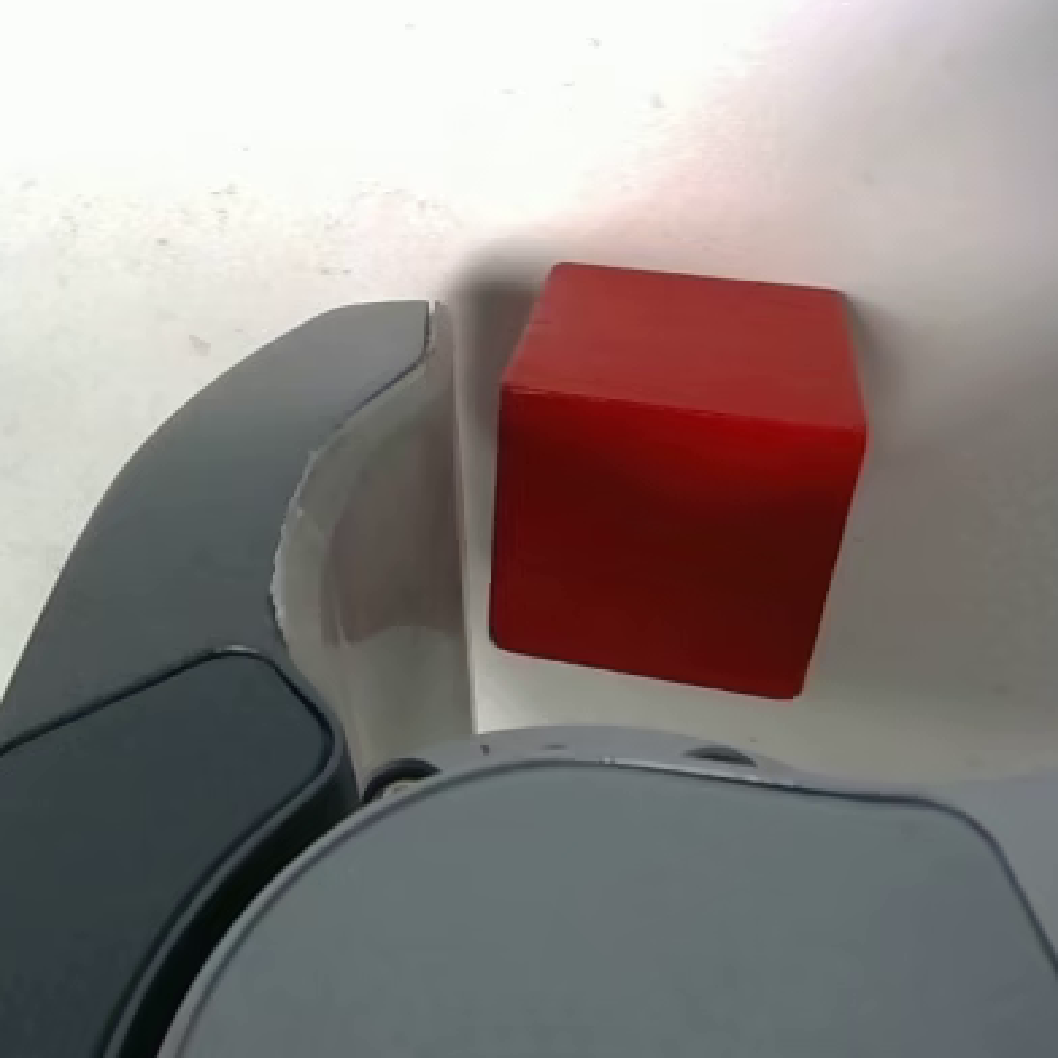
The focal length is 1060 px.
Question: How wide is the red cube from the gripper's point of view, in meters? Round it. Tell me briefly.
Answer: The red cube: about 0.04 metres.

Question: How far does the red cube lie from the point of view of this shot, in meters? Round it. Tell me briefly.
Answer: About 0.12 metres from the camera.

